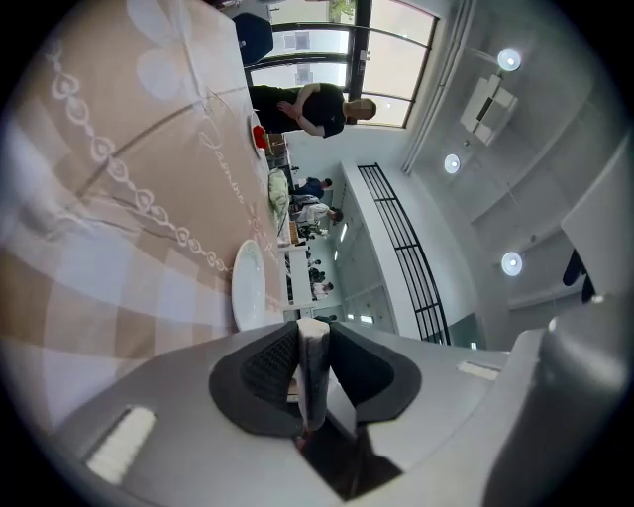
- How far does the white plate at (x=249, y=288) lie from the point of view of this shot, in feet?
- Depth: 0.8 feet.
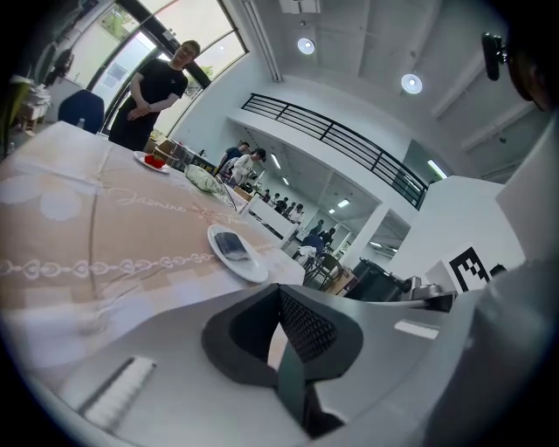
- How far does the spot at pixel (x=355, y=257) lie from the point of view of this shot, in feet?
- Depth: 8.9 feet.
